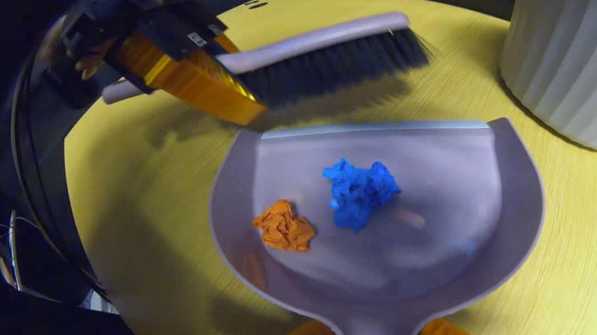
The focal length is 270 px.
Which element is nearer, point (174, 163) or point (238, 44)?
point (174, 163)

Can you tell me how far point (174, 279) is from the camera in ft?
0.586

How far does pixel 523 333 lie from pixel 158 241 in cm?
29.2

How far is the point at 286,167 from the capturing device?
0.194m

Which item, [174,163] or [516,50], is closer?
[516,50]

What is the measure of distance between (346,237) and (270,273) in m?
0.053

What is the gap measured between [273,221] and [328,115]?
117 millimetres

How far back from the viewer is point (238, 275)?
0.117 m

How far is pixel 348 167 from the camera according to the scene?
17.5 centimetres

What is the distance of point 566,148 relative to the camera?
5.42 inches

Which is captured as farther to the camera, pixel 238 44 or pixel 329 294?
pixel 238 44

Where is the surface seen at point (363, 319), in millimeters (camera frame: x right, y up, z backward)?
(26, -82, -101)

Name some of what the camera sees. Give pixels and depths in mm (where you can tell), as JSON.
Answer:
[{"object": "broom", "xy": [323, 60], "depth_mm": 153}, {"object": "lilac dustpan", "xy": [424, 239], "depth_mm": 134}, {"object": "white ribbed bin", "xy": [591, 52]}]

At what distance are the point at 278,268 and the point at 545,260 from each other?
17.7cm

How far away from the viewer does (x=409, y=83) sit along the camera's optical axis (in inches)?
8.93

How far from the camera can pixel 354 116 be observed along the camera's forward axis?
217 mm

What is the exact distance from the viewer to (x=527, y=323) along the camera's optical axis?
0.083 meters

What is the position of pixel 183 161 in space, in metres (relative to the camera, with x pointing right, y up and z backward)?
(-0.119, 0.010, -0.250)
